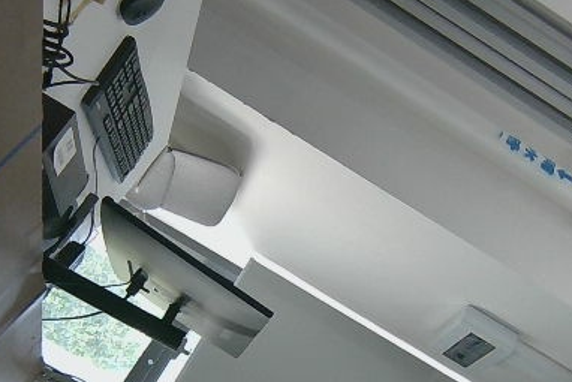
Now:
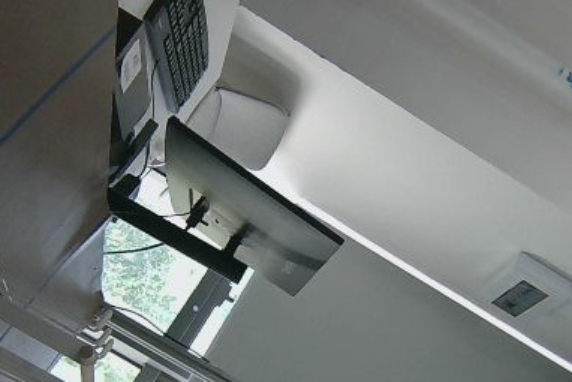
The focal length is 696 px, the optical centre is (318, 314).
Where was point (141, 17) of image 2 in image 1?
[75, 104]
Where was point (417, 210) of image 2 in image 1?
[367, 265]
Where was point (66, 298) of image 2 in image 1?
[4, 368]
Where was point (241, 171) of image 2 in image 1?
[174, 248]
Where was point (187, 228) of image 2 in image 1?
[127, 296]
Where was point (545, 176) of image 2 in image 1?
[488, 233]
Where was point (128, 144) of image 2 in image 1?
[67, 218]
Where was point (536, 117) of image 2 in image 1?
[479, 177]
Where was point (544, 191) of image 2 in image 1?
[487, 248]
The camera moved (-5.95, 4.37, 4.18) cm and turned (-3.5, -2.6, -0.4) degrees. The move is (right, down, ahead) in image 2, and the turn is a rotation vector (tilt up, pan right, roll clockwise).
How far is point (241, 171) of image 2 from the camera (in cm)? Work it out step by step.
Match in image 1: (174, 248)
Lens distortion: small
Without the rotation = (174, 248) rotated by (3.5, 2.6, 0.4) degrees = (206, 205)
Shift in x = 206 − 241 = -35 px
Pixels from centre = 206 − 318 = -112 px
Depth = (focal length × move right − pixels from centre × move ahead) ÷ shift = (696 × (-5.95) − (-112) × 4.18) ÷ (-35) = (-4141.2 − (-468.16)) ÷ (-35) = -3673.04 ÷ (-35) = 104.9 cm
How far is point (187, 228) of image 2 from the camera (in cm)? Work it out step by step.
Match in image 1: (127, 296)
Lens distortion: small
Without the rotation = (127, 296) rotated by (3.5, 2.6, 0.4) degrees = (160, 253)
Shift in x = 160 − 187 = -27 px
Pixels from centre = 160 − 318 = -158 px
Depth = (focal length × move right − pixels from centre × move ahead) ÷ shift = (696 × (-5.95) − (-158) × 4.18) ÷ (-27) = (-4141.2 − (-660.44)) ÷ (-27) = -3480.76 ÷ (-27) = 128.9 cm
